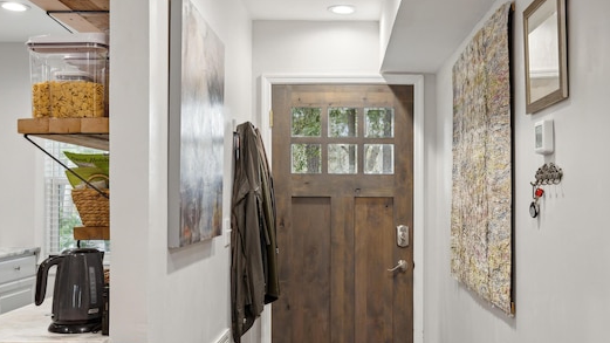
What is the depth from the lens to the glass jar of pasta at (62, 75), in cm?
155.0
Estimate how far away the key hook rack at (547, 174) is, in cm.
158.5
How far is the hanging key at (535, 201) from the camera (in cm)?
169.9
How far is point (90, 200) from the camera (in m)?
1.672
